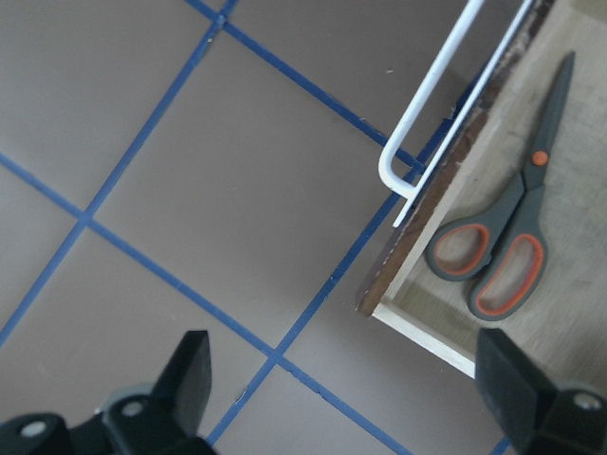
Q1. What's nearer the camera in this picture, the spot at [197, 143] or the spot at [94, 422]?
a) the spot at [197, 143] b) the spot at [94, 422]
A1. b

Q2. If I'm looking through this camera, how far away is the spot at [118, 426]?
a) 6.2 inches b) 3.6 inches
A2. b

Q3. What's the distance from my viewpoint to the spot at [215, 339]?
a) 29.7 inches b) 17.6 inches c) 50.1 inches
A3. b

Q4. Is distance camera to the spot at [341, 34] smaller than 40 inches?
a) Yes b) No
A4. a

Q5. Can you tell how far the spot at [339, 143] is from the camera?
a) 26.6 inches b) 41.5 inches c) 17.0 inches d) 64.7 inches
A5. c

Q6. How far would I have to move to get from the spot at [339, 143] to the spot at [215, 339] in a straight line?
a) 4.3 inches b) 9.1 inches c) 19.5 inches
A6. b

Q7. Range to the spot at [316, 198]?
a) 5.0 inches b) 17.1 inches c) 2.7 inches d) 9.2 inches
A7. b

